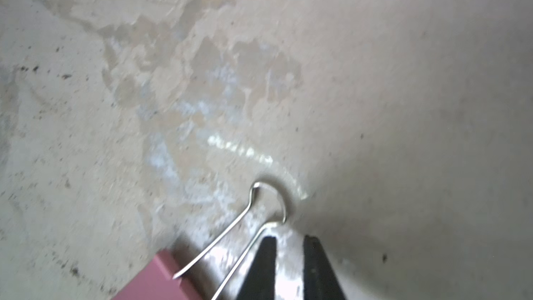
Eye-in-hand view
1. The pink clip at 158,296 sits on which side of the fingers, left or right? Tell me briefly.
For the pink clip at 158,296, it's left.
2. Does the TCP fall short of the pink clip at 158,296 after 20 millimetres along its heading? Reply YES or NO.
NO
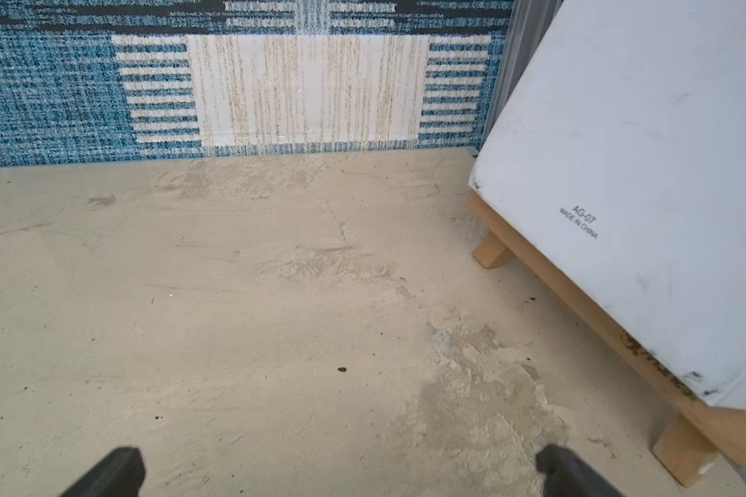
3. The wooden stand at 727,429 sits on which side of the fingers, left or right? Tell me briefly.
For the wooden stand at 727,429, it's right.
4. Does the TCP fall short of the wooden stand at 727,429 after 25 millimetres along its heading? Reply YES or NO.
YES
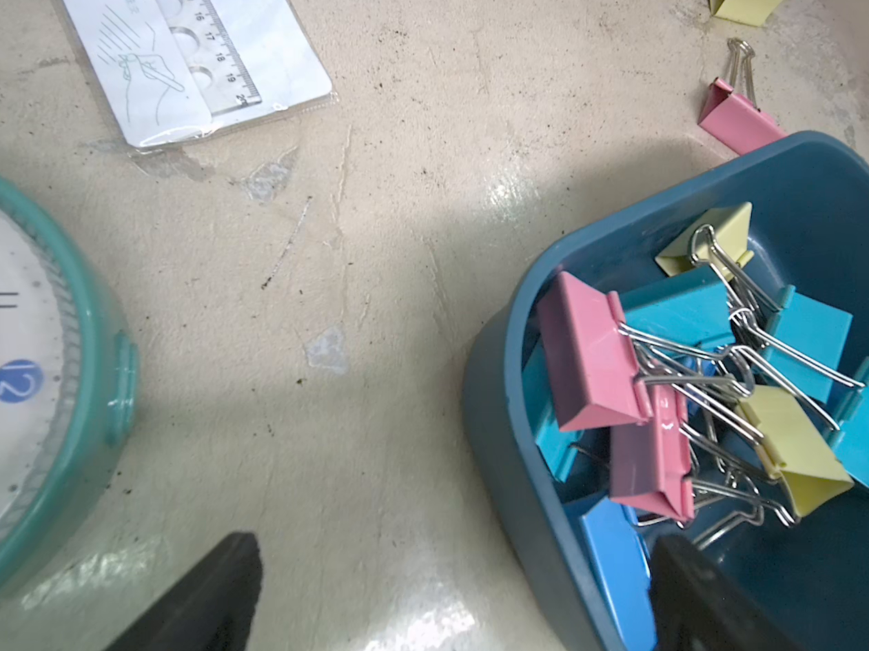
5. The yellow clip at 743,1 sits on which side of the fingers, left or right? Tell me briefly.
For the yellow clip at 743,1, it's right.
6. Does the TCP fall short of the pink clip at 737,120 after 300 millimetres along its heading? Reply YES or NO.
NO
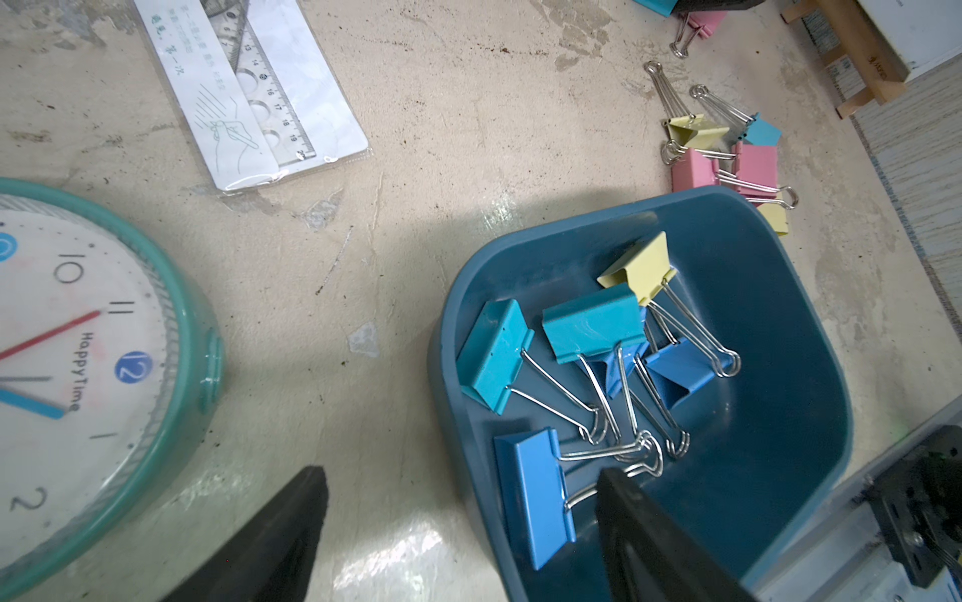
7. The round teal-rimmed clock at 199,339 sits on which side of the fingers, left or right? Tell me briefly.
For the round teal-rimmed clock at 199,339, it's left.
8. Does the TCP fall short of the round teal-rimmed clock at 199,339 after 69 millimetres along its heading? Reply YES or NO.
NO
